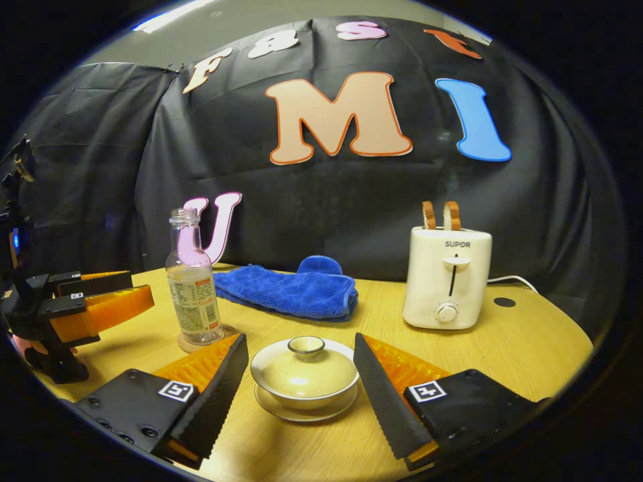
(1) Could you check if the spot at pixel (164, 358) is closer to the camera than 370 mm?
Solution: Yes.
(2) Estimate how far the spot at pixel (145, 365) lies from the spot at pixel (164, 358) in the physical scene. Answer in millimeters.
Solution: 33
(3) Distance of the spot at pixel (351, 102) relative to the spot at pixel (293, 264), in millimeters?
Solution: 579
(4) the depth at the spot at pixel (340, 340), in millimeters?
Solution: 285
(5) How far off is the spot at pixel (388, 166) from the spot at pixel (340, 340), in millimeters?
Solution: 464
(6) which is nearer, the spot at pixel (293, 264) or the spot at pixel (388, 166)
Solution: spot at pixel (388, 166)
(7) Estimate the camera's range to the spot at pixel (295, 128). Answer in millimeters.
Solution: 549
(8) closest to cam between the spot at pixel (145, 365) and the spot at pixel (351, 102)?
Solution: spot at pixel (145, 365)
